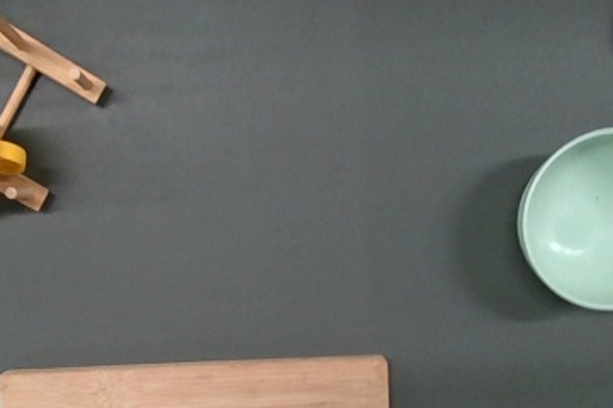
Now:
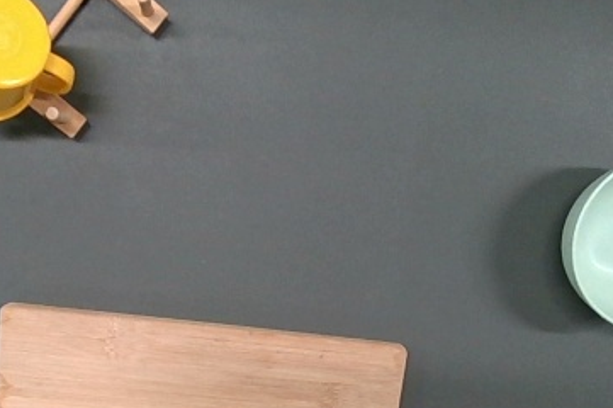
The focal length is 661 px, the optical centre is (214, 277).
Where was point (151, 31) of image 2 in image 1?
[94, 101]
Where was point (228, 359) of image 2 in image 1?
[215, 394]
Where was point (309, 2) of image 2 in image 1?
[236, 49]
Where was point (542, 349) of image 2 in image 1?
[523, 339]
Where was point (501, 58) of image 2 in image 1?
[428, 68]
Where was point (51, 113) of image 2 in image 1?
[10, 192]
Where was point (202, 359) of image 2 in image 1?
[191, 398]
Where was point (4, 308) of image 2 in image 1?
[1, 376]
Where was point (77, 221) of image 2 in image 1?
[56, 286]
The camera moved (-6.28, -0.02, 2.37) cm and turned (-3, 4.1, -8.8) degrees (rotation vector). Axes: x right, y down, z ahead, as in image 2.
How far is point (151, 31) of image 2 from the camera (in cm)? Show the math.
In image 1: (94, 101)
Lens distortion: small
With the camera's turn undone = (94, 101) rotated by (3, -4.1, 8.8) degrees = (74, 40)
Disparity in x = 74 − 151 = -77 px
Pixels from centre = 74 − 214 = -140 px
Depth = (focal length × move right − pixels from centre × move ahead) ÷ disparity = (661 × (-6.28) − (-140) × 2.37) ÷ (-77) = (-4151.08 − (-331.8)) ÷ (-77) = -3819.28 ÷ (-77) = 49.6 cm
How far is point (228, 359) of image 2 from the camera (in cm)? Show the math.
In image 1: (215, 394)
Lens distortion: small
With the camera's turn undone = (215, 394) rotated by (3, -4.1, 8.8) degrees = (153, 354)
Disparity in x = 153 − 228 = -75 px
Pixels from centre = 153 − 214 = -61 px
Depth = (focal length × move right − pixels from centre × move ahead) ÷ disparity = (661 × (-6.28) − (-61) × 2.37) ÷ (-75) = (-4151.08 − (-144.57)) ÷ (-75) = -4006.51 ÷ (-75) = 53.4 cm
